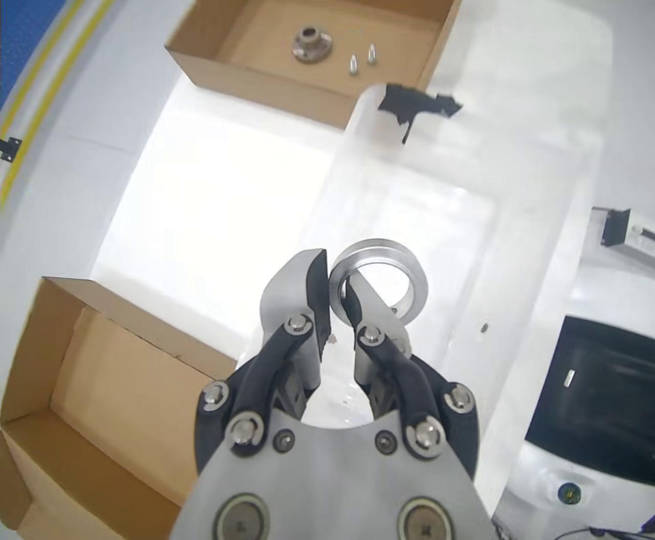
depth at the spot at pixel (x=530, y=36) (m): 0.30
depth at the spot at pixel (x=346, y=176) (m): 0.31
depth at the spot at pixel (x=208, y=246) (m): 0.32
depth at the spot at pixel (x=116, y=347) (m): 0.31
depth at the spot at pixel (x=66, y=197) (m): 1.02
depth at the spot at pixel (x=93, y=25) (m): 1.14
